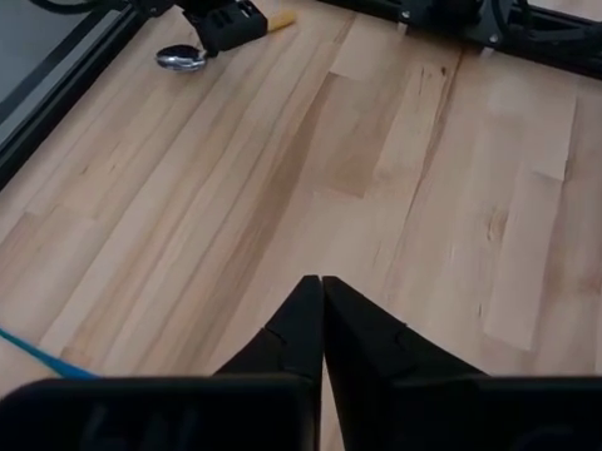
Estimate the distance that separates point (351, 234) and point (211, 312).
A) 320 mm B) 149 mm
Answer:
B
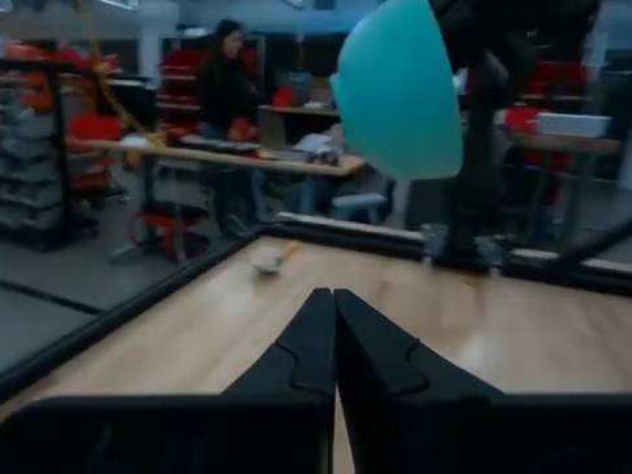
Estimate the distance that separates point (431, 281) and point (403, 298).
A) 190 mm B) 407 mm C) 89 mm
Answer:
C
